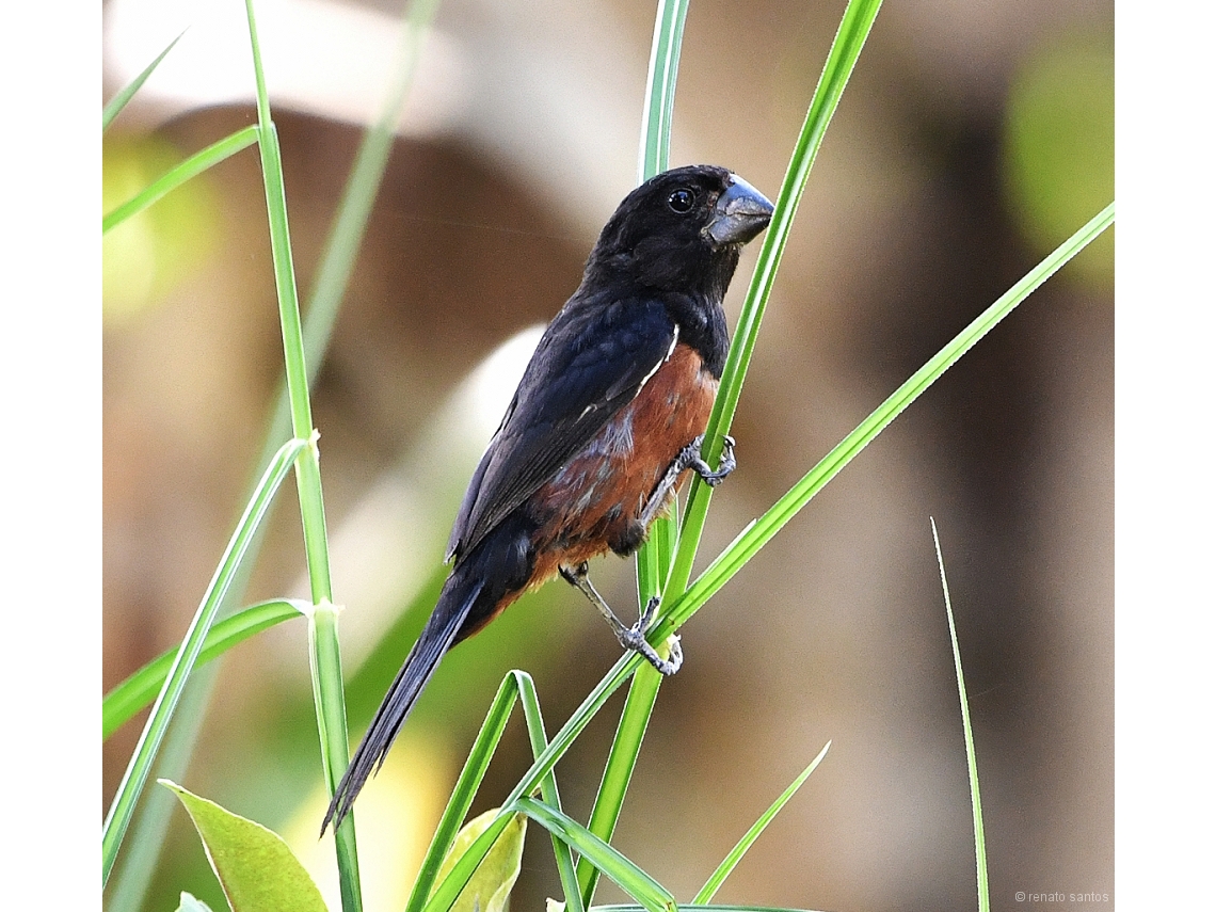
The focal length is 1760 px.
- How long do you think the bird located at (x=593, y=428) is? Answer in a sentence.
- At its longest, the bird located at (x=593, y=428) measures roughly 12.2 centimetres.
